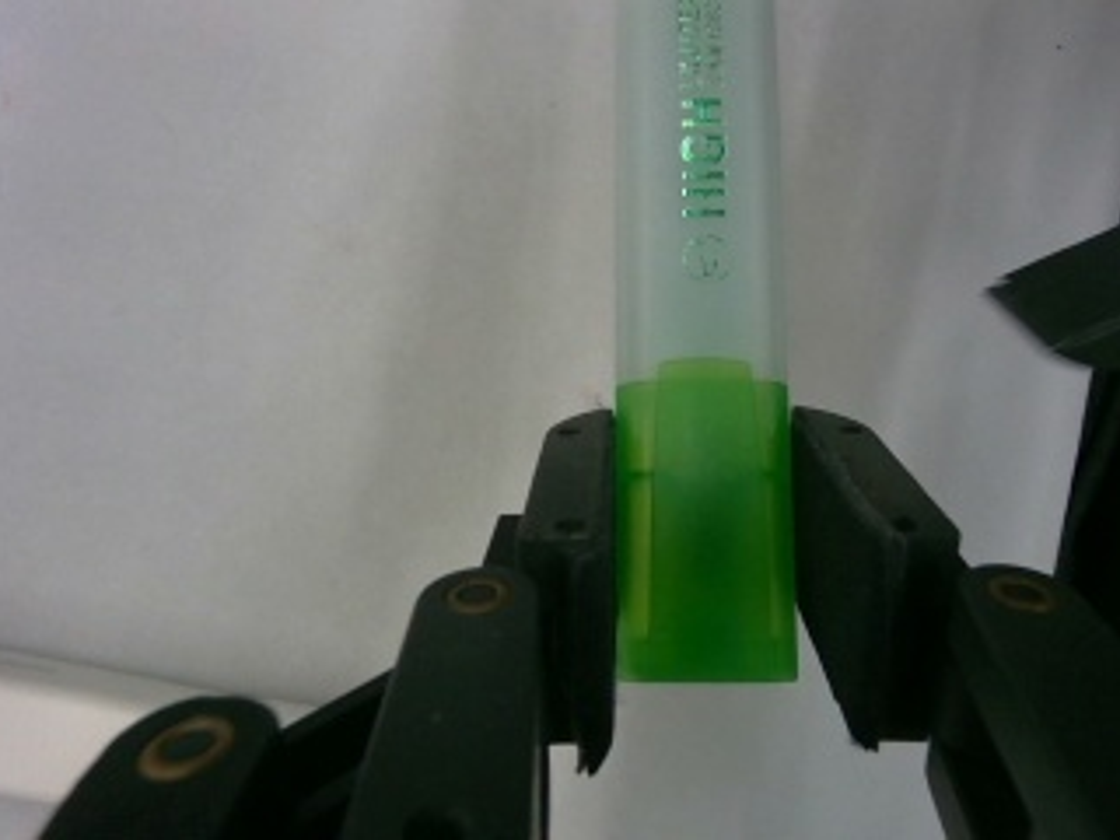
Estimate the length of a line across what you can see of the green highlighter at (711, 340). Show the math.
Actual span: about 1.9 cm
Opposite edges: (620, 343), (781, 339)
Apparent span = sqrt((781 - 620)^2 + (343 - 339)^2) = 161 px
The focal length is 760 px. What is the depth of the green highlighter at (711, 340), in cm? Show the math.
Depth = focal length * actual span / apparent span = 760 * 1.9 / 161 = 9.0 cm
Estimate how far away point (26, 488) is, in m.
0.155
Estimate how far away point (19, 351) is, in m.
0.158
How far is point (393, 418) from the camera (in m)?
0.169
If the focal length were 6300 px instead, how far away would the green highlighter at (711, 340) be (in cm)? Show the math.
Depth = focal length * actual span / apparent span = 6300 * 1.9 / 161 = 74.3 cm
